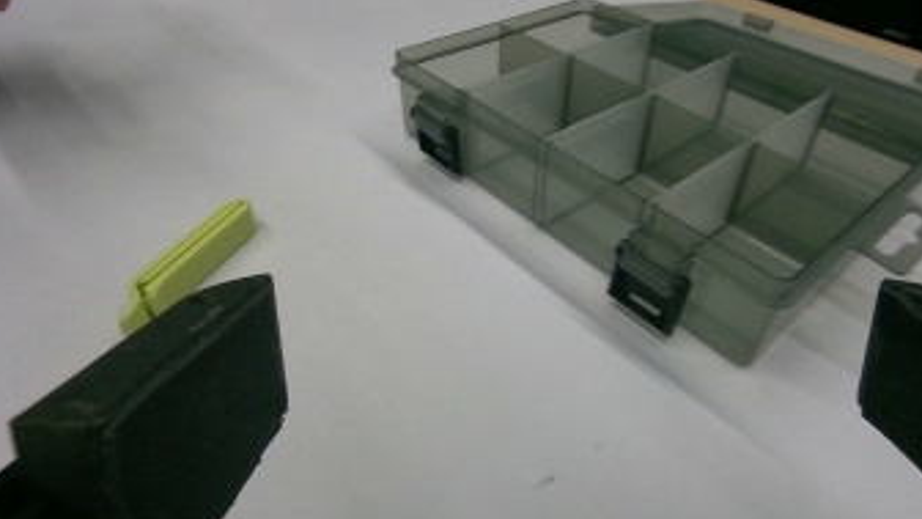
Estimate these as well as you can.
[request] I'd like to know which is nearer the camera: the smoky-grey plastic compartment box @ 745,196 or the black latch @ 648,289.
[reply] The black latch
[request] Would a ruler show the black latch @ 648,289 as wider than 5 centimetres?
[reply] No
[request] What's the depth to the yellow-green clip @ 198,254, in centimeters? Roughly is fine. Spell it out.
[reply] Twenty-one centimetres
